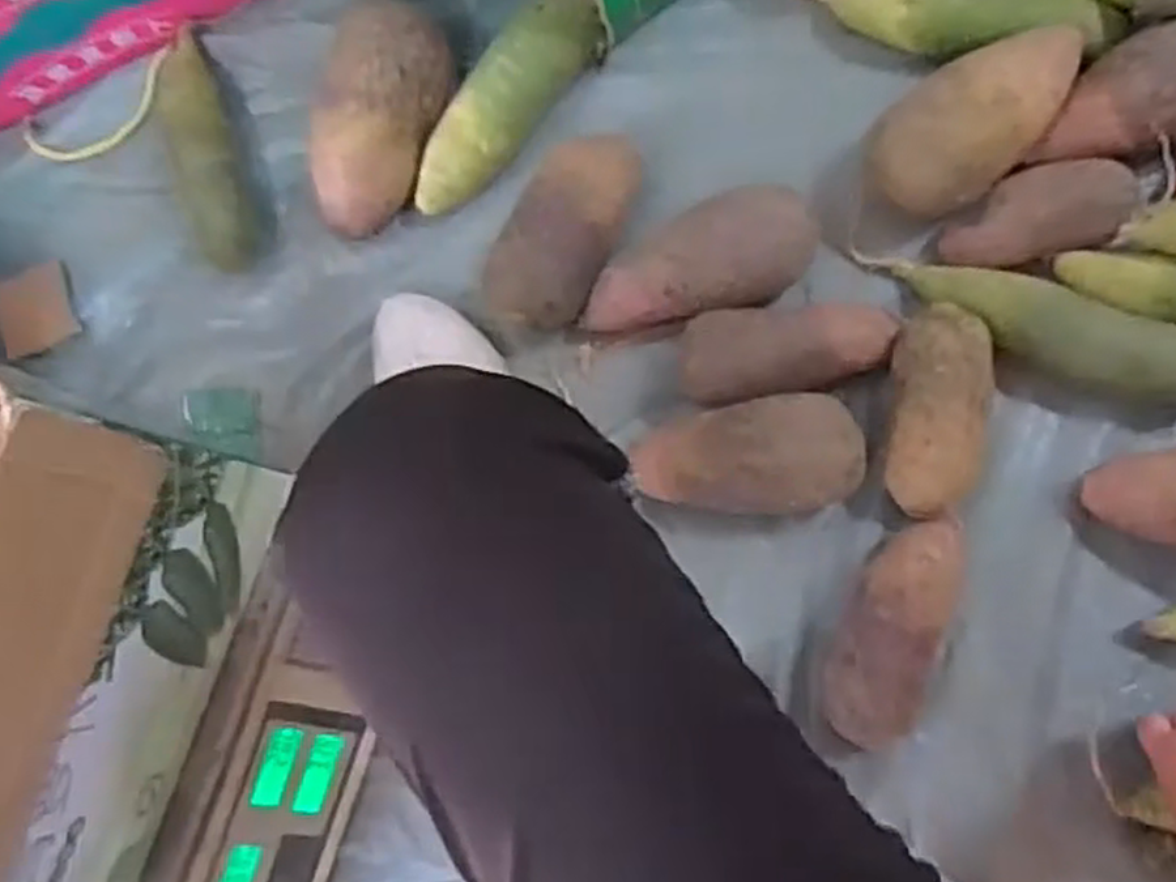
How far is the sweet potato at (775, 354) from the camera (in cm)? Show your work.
Opposite edges: (677, 360), (895, 340)
Real span ≈ 15.2 cm
Apparent span = √((895 − 677)² + (360 − 340)²) = 219 px
Focal length ≈ 1000 px
Distance = focal length × real span / apparent span = 1000 × 15.2 / 219 = 69.4 cm
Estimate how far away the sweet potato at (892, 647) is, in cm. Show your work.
Opposite edges: (943, 517), (865, 752)
Real span ≈ 16.6 cm
Apparent span = √((943 − 865)² + (752 − 517)²) = 248 px
Distance = focal length × real span / apparent span = 1000 × 16.6 / 248 = 66.9 cm
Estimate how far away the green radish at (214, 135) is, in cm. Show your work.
Opposite edges: (177, 32), (245, 271)
Real span ≈ 19.2 cm
Apparent span = √((245 − 177)² + (271 − 32)²) = 248 px
Distance = focal length × real span / apparent span = 1000 × 19.2 / 248 = 77.4 cm
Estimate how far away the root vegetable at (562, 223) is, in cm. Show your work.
Opposite edges: (612, 135), (508, 332)
Real span ≈ 16.1 cm
Apparent span = √((612 − 508)² + (332 − 135)²) = 223 px
Distance = focal length × real span / apparent span = 1000 × 16.1 / 223 = 72.2 cm
